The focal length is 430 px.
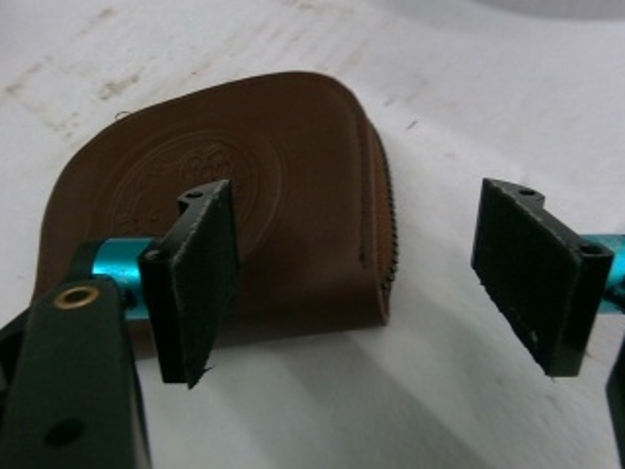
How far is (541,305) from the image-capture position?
0.075 meters

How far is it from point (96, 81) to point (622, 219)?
0.231 metres

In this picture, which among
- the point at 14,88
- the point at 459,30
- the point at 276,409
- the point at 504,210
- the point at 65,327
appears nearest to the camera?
the point at 65,327

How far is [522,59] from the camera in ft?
0.493

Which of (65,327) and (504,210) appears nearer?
(65,327)

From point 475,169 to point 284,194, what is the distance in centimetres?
6.3

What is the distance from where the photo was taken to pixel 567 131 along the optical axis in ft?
0.430

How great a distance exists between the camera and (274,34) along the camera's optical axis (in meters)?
0.196

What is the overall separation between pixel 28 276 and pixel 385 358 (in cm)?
13.7

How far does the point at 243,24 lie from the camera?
0.207 m

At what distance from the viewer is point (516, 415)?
9.8 centimetres

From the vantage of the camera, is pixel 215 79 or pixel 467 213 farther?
pixel 215 79

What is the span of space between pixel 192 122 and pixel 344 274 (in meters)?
0.074

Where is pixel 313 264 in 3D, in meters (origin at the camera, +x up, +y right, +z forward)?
(-0.007, 0.000, 0.101)

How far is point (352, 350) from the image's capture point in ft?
0.378

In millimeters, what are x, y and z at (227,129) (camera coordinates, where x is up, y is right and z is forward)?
(32, -26, 130)

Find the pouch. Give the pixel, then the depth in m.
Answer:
[243,176], 0.119 m

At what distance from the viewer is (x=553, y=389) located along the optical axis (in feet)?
0.323
